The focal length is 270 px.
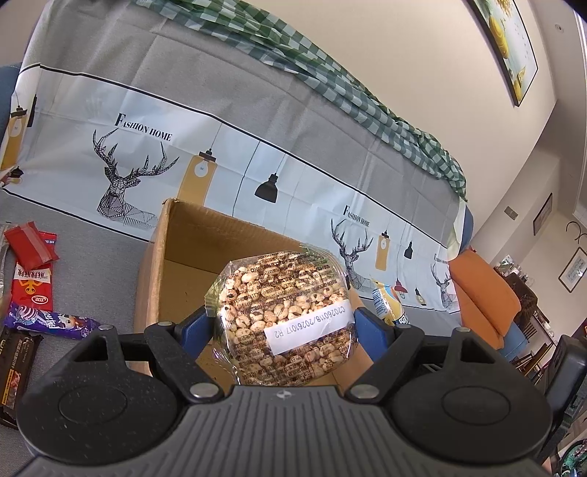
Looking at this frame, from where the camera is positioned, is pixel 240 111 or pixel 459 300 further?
pixel 459 300

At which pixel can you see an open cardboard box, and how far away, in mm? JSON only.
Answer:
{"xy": [172, 250], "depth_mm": 369}

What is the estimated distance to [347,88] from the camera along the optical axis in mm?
616

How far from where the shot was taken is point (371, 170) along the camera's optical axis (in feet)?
2.53

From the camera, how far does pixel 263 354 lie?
0.12 meters

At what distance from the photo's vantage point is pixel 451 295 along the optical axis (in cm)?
105.3

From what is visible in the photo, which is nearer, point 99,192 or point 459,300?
point 99,192

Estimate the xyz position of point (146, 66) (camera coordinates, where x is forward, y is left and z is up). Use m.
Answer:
(0.403, 0.278, 0.356)

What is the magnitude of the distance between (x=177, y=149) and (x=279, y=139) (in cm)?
23.5

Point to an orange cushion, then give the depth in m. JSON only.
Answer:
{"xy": [484, 294], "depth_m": 1.058}

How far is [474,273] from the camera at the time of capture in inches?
44.86

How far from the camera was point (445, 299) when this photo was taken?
41.09 inches

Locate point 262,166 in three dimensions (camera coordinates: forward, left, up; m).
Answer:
(0.612, 0.053, 0.183)

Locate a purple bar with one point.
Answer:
(51, 319)

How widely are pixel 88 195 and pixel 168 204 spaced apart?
0.810 ft

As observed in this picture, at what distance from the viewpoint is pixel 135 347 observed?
8.3 cm

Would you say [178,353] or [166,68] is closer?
[178,353]

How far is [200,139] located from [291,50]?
0.29 meters

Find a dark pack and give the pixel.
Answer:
(14, 363)

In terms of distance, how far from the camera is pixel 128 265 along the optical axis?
1.177ft

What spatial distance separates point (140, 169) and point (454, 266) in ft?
4.41
